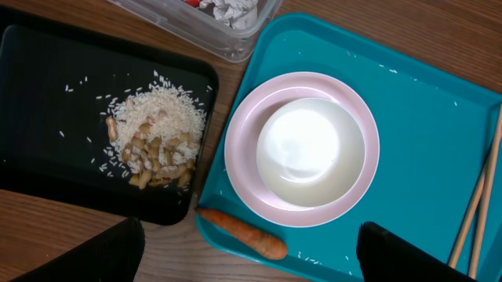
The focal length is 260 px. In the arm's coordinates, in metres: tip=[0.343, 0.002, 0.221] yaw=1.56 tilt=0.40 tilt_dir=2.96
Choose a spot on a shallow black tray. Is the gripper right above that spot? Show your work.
Shallow black tray: pixel (55, 53)
Where the gripper would land: (238, 158)
Gap right in the picture ≈ -0.214 m
Gap up in the picture ≈ 0.122 m
Picture right, in the arm's axes = (cos(yaw), sin(yaw)) = (cos(1.56), sin(1.56)) = (0.011, 1.000)
Picture up, in the arm's axes = (-sin(yaw), cos(yaw)) = (-1.000, 0.011)
Move = gap right × picture right + gap up × picture up = -0.214 × (0.011, 1.000) + 0.122 × (-1.000, 0.011) = (-0.124, -0.213) m
New position = tip + move = (0.343, 0.002) + (-0.124, -0.213) = (0.219, -0.211) m
Length of the move = √((-0.124)² + (-0.213)²) = 0.246 m
Lined up (within 0.02 m)? 0.246 ≥ 0.02, so no
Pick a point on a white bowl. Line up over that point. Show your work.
White bowl: pixel (311, 140)
Where the gripper would land: (238, 158)
Gap right in the picture ≈ 0.090 m
Gap up in the picture ≈ 0.022 m
Picture right, in the arm's axes = (cos(yaw), sin(yaw)) = (cos(1.56), sin(1.56)) = (0.011, 1.000)
Picture up, in the arm's axes = (-sin(yaw), cos(yaw)) = (-1.000, 0.011)
Move = gap right × picture right + gap up × picture up = 0.090 × (0.011, 1.000) + 0.022 × (-1.000, 0.011) = (-0.021, 0.090) m
New position = tip + move = (0.343, 0.002) + (-0.021, 0.090) = (0.322, 0.092) m
Length of the move = √((-0.021)² + 0.090²) = 0.092 m
Lined up before the move (within 0.02 m)? 0.092 ≥ 0.02, so no
